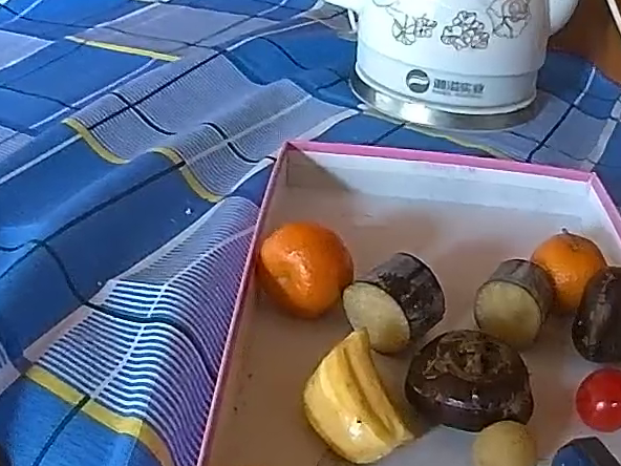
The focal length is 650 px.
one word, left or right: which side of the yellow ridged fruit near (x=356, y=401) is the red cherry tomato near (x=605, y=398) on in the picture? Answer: right
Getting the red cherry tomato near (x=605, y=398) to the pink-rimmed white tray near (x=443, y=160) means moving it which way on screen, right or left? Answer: left
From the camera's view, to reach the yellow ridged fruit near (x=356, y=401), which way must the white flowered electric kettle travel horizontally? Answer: left
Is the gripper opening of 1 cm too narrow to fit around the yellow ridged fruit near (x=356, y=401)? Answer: yes
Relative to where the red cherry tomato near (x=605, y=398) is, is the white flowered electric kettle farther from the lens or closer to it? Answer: farther
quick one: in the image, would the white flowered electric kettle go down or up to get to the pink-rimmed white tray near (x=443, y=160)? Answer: down
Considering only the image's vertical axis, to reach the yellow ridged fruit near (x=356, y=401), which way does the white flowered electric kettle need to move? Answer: down
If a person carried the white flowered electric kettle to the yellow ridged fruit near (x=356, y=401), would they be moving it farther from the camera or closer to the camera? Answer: closer
